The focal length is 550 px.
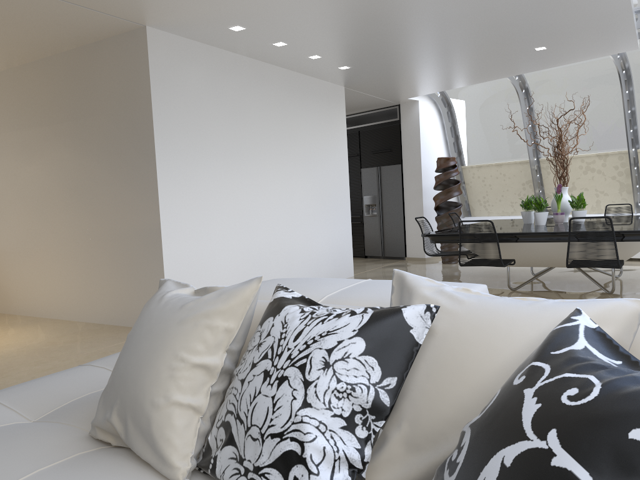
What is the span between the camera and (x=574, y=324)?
107 centimetres

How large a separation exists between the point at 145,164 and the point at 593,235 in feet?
14.1

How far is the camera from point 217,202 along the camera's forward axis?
599 centimetres

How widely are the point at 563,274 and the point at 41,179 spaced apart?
6.73 m

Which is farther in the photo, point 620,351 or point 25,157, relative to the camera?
point 25,157

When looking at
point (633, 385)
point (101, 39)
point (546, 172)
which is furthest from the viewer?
point (546, 172)

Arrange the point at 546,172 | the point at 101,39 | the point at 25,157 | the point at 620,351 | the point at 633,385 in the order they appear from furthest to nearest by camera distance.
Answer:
the point at 546,172 > the point at 25,157 > the point at 101,39 > the point at 620,351 > the point at 633,385

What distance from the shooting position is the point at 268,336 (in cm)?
140

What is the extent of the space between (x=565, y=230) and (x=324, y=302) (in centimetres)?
428

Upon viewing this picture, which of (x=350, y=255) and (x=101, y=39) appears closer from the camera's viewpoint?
(x=101, y=39)

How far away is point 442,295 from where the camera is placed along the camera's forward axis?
136cm

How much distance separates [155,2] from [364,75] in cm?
370

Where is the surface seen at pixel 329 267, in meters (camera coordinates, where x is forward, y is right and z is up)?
(7.98, 0.13, -0.40)

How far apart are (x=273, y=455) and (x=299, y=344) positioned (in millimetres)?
253

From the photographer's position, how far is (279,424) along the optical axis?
1.21 m

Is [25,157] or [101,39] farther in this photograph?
[25,157]

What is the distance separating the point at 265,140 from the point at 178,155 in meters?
1.47

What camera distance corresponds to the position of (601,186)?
912 cm

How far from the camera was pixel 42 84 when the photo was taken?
610 centimetres

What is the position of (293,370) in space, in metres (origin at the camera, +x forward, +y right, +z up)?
(1.26, -0.06, -0.30)

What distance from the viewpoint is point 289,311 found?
4.77ft

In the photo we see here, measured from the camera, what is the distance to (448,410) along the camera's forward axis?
118 cm

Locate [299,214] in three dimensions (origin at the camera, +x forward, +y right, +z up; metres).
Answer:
(7.35, -0.27, 0.34)
